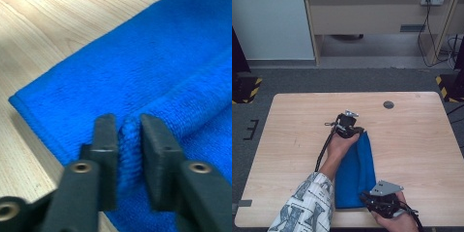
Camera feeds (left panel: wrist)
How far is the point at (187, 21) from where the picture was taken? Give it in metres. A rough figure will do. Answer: ~0.20 metres
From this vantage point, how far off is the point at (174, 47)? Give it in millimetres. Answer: ~187 millimetres
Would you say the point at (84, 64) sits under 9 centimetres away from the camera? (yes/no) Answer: No
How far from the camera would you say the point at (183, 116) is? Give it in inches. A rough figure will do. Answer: ~4 inches
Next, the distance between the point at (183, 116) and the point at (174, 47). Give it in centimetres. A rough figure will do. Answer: ~10 centimetres
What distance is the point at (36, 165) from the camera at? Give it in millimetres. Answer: ~141 millimetres
